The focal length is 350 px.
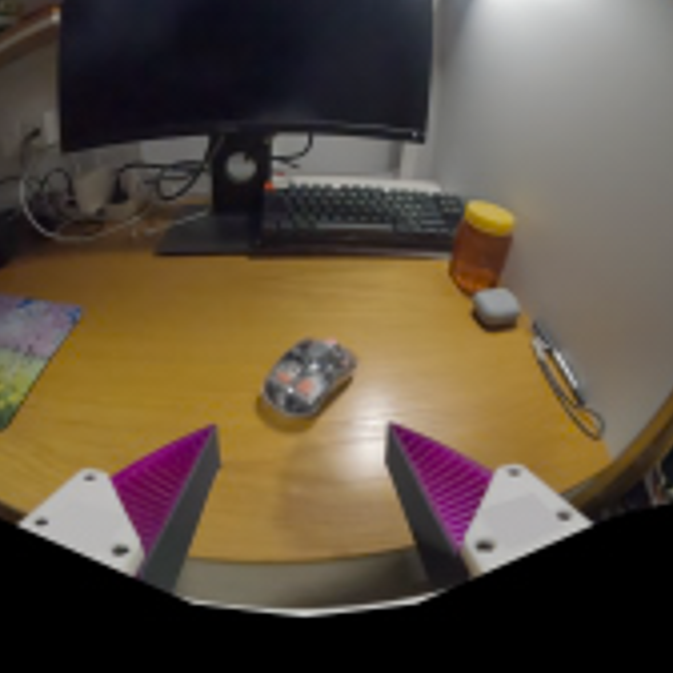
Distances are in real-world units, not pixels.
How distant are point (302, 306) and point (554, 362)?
33.2cm

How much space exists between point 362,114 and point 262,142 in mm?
182

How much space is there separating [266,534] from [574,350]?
390 mm

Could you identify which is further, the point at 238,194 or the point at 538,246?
the point at 238,194

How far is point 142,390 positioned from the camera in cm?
30.1

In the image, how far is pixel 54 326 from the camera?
13.22 inches

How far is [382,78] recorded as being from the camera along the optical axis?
1.241 feet

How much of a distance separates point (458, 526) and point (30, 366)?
42.7 cm

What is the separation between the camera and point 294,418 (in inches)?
11.83

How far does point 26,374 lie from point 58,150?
62.0 centimetres

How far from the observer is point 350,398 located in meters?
0.328

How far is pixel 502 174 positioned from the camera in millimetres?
461

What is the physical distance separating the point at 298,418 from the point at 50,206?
28.13 inches

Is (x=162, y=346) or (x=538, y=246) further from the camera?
(x=538, y=246)

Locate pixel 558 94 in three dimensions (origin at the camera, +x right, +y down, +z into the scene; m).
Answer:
(0.294, -0.289, 0.287)

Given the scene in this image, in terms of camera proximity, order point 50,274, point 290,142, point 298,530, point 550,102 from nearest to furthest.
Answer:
point 298,530 < point 550,102 < point 50,274 < point 290,142

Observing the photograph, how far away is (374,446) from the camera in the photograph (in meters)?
0.291

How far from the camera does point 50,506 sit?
6.7 centimetres

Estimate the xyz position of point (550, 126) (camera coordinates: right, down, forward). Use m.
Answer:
(0.289, -0.258, 0.326)

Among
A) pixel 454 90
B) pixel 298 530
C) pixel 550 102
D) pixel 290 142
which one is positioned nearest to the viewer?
pixel 298 530

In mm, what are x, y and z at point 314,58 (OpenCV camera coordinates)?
(-20, -359, 349)

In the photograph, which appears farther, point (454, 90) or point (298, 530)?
point (454, 90)

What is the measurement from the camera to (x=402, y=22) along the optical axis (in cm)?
32.3
